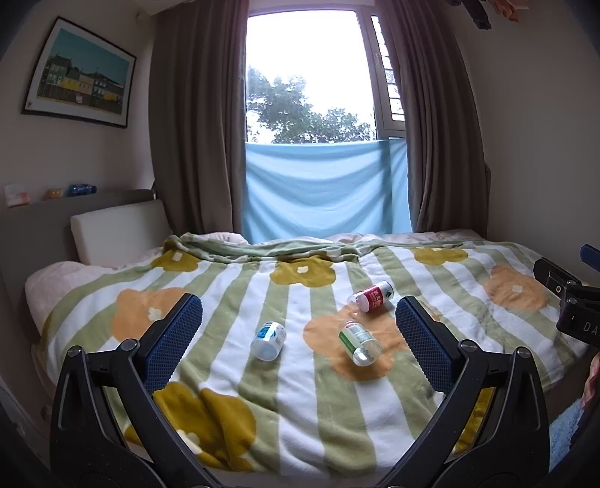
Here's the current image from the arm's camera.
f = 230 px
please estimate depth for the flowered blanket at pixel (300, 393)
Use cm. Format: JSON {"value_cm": 34.1}
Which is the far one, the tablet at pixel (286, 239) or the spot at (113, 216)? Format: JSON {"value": null}
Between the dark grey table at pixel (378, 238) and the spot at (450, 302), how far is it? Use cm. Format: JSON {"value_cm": null}
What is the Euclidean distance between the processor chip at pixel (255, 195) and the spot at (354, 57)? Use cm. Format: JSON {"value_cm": null}
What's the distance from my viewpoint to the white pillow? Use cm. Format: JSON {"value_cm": 82.9}
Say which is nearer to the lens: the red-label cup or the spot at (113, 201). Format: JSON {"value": "red-label cup"}
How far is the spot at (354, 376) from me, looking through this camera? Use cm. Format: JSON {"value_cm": 37.6}
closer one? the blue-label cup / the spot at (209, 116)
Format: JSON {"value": "blue-label cup"}
